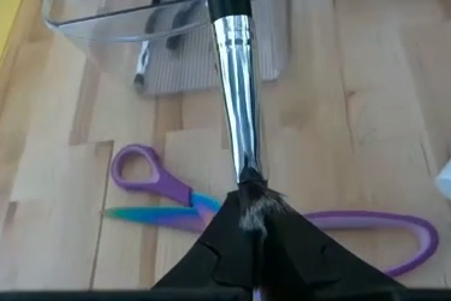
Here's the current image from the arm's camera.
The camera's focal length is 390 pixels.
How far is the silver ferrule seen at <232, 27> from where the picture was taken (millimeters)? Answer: about 106 mm
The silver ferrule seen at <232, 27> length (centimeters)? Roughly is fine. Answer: about 4 cm
